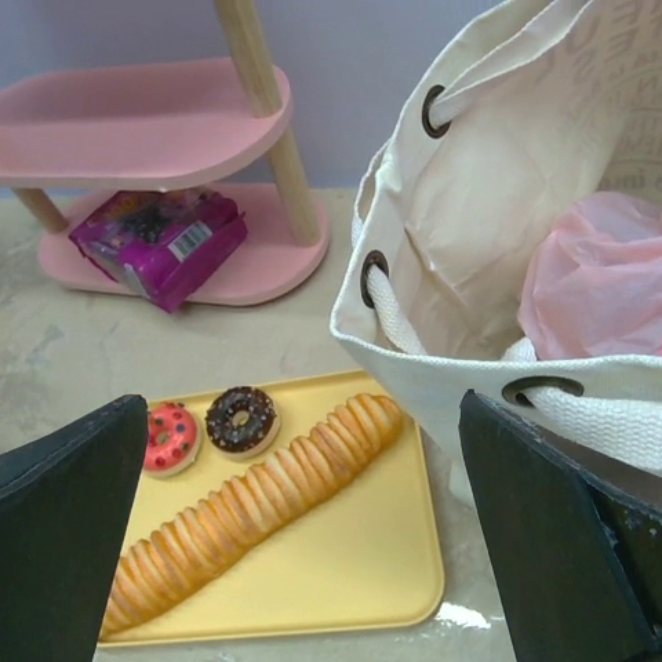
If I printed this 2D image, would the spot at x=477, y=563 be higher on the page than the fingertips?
No.
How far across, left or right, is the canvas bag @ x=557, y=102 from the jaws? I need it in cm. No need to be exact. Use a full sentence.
I need to move sideways to line up with the canvas bag @ x=557, y=102, and the move is 15 cm to the right.
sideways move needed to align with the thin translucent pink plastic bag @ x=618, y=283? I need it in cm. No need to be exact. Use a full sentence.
Measured left/right from the fingertips, the thin translucent pink plastic bag @ x=618, y=283 sits 15 cm to the right.
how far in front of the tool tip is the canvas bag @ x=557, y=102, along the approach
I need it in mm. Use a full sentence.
The approach-axis offset between the TCP and the canvas bag @ x=557, y=102 is 222 mm.
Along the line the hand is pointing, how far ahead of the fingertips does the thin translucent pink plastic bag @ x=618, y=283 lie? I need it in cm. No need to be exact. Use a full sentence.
Projected onto the approach axis, the distance from the fingertips to the thin translucent pink plastic bag @ x=618, y=283 comes to 11 cm.
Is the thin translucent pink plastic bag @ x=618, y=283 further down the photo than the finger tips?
No.
